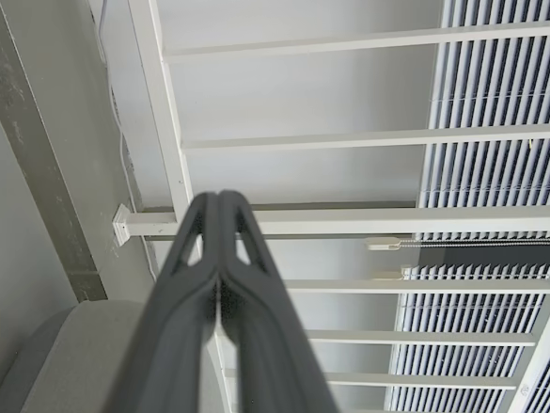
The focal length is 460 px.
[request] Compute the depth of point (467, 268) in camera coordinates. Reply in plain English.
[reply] Depth: 116.0 cm.
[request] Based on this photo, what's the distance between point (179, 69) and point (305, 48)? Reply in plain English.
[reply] The distance is about 38.0 cm.
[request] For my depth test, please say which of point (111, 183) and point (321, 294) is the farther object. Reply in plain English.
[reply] point (321, 294)
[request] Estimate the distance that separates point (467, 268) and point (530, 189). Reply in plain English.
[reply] Roughly 24.7 cm.
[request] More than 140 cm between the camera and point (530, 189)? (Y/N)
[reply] N.
